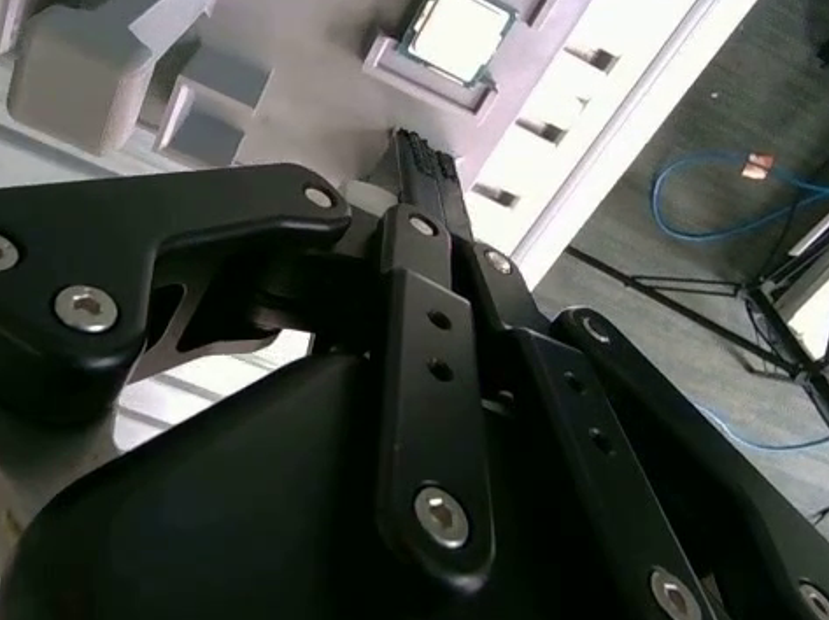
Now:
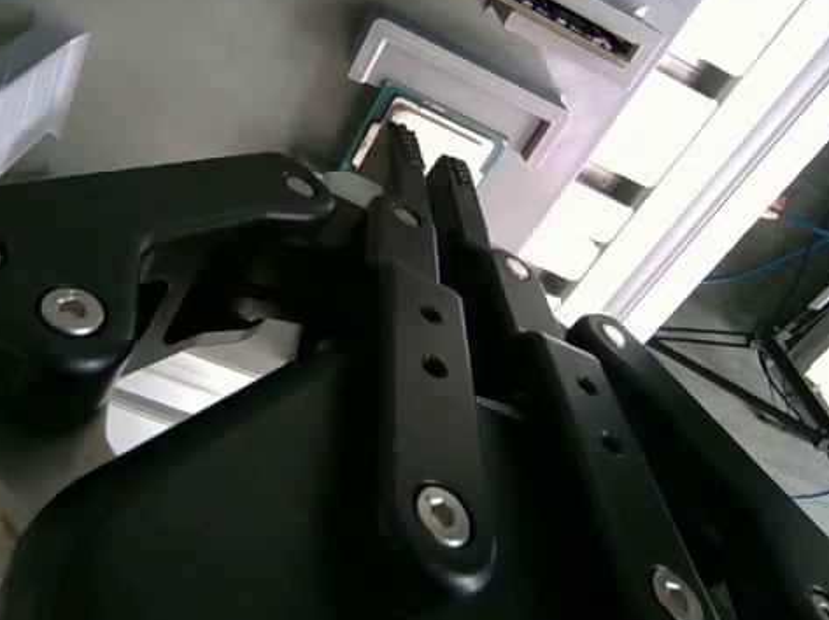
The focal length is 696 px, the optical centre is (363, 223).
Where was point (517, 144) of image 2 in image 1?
[524, 15]
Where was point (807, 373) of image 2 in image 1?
[790, 322]
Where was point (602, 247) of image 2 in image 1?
[584, 103]
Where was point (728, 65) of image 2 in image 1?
out of view
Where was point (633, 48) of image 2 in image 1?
out of view
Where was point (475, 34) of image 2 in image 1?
out of view
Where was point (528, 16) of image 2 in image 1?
out of view
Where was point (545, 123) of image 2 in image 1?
out of view
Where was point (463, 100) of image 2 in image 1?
out of view
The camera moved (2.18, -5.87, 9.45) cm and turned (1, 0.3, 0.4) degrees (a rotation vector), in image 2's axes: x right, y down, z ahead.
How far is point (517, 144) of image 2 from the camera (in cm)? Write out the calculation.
Match in image 1: (524, 15)
Lens distortion: small
Without the rotation = (524, 15) rotated by (-1, -0.3, -0.4) degrees = (518, 27)
Disparity in y = 27 − 144 = -117 px
Pixels from centre = 27 − 223 = -196 px
Depth = (focal length × move down − pixels from centre × move ahead) / disparity = (696 × (-5.87) − (-196) × 9.45) / (-117) = (-4085.52 − (-1852.2)) / (-117) = -2233.32 / (-117) = 19.1 cm
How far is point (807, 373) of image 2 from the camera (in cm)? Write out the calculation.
Match in image 1: (790, 322)
Lens distortion: small
Without the rotation = (790, 322) rotated by (-1, -0.3, -0.4) degrees = (787, 331)
Disparity in y = 331 − 373 = -42 px
Pixels from centre = 331 − 223 = 108 px
Depth = (focal length × move down − pixels from centre × move ahead) / disparity = (696 × (-5.87) − 108 × 9.45) / (-42) = (-4085.52 − 1020.6) / (-42) = -5106.12 / (-42) = 121.6 cm
